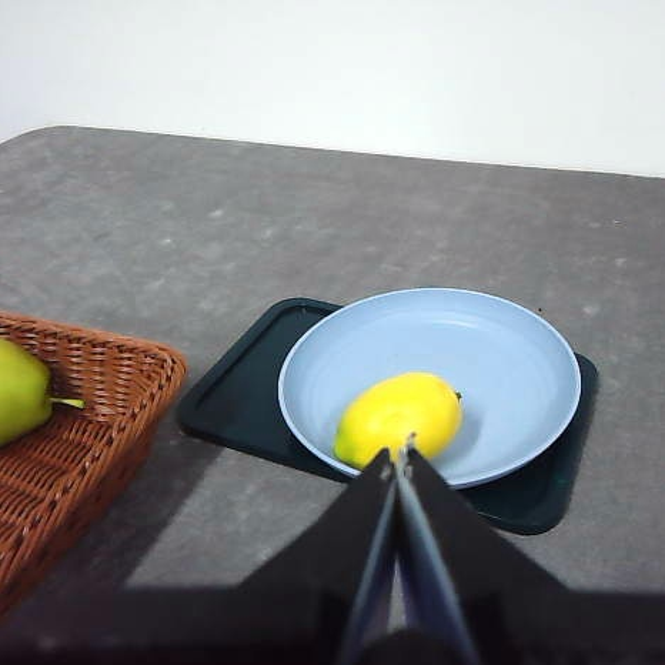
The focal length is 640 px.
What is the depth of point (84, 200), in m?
0.75
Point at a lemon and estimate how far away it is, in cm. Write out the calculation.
Position in the image: (397, 417)
Opposite edges: (336, 429), (462, 408)
Size in the image = √((462 − 336)² + (429 − 408)²) = 128 px
Physical size ≈ 7.6 cm
Depth = focal length × physical size ÷ size in the image = 640 × 7.6 ÷ 128 = 38.0 cm
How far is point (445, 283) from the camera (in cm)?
57.7
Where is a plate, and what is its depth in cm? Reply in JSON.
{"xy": [503, 358], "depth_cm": 46.4}
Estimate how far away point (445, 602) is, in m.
0.08
